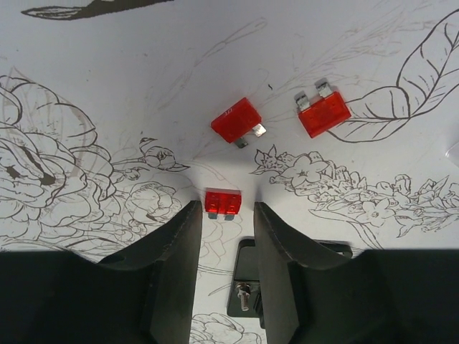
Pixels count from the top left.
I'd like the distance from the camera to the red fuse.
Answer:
14.8 cm
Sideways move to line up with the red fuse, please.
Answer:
right 0.3 cm
